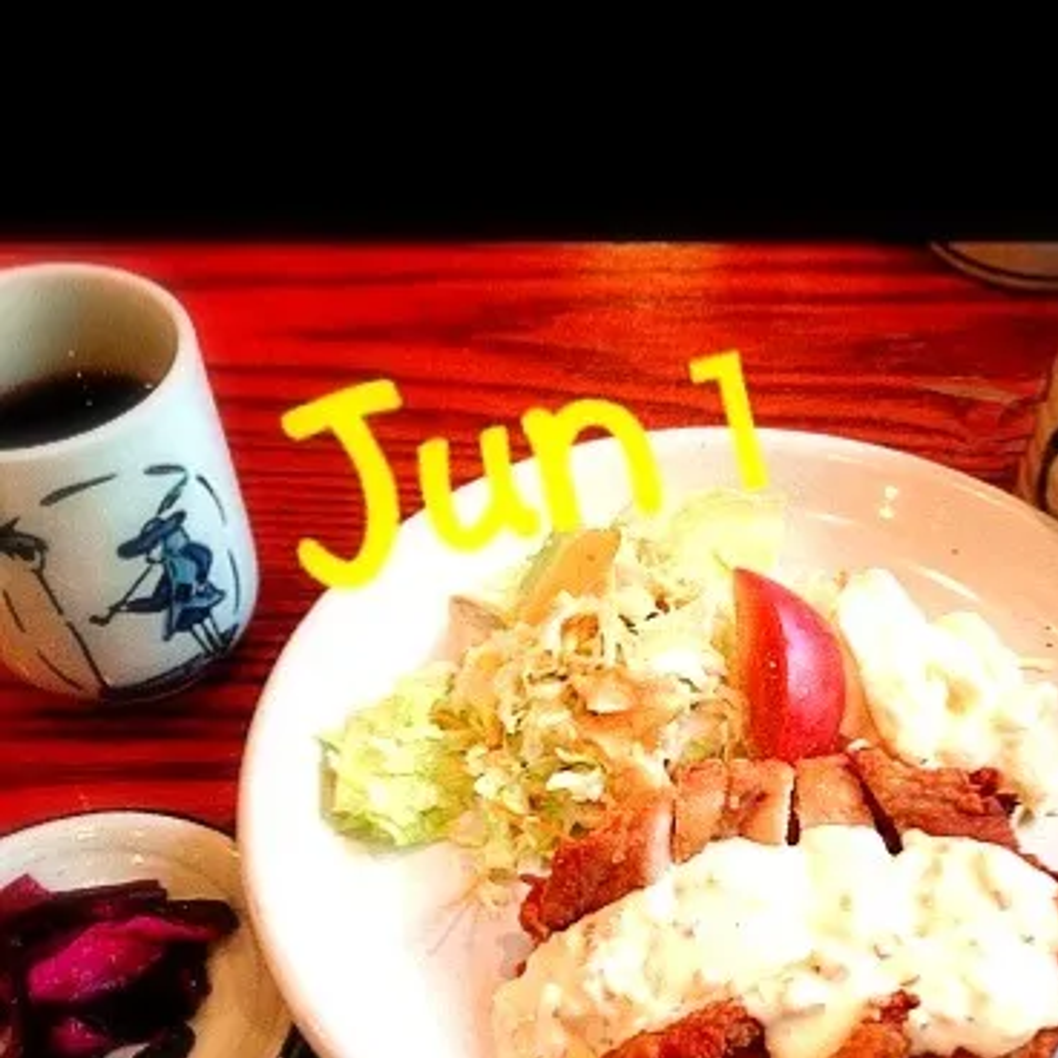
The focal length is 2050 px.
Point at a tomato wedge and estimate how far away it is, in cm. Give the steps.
Position in the image: (786, 671)
Opposite edges: (763, 576), (809, 757)
Size in the image = √((809 − 763)² + (757 − 576)²) = 187 px
Actual size ≈ 5.0 cm
Distance from the camera = focal length × actual size / size in the image = 2050 × 5.0 / 187 = 54.8 cm
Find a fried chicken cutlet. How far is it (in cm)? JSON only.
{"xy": [723, 1050], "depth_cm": 45.4}
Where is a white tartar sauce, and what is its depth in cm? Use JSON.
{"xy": [794, 958], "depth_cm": 46.6}
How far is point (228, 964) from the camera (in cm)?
50.1
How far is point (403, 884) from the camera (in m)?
0.526
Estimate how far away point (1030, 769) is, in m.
0.540
